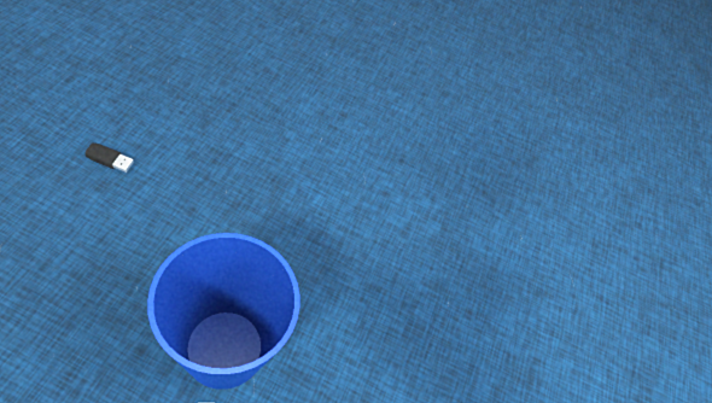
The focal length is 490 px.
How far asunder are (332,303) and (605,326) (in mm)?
247

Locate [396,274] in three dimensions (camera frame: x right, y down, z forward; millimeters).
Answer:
(34, 63, 418)

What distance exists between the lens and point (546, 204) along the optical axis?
19.74 inches

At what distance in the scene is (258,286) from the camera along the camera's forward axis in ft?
1.05

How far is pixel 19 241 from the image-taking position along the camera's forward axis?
1.165ft

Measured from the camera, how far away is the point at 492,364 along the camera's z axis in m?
0.40

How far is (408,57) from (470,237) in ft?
0.77

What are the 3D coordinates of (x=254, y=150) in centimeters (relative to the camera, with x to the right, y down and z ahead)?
(-9.6, -4.7, 45.2)

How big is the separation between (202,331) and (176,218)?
10.0 cm

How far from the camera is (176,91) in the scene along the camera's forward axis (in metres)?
0.47

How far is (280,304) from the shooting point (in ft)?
1.00

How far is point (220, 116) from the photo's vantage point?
18.23 inches

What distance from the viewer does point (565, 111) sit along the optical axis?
0.59 meters
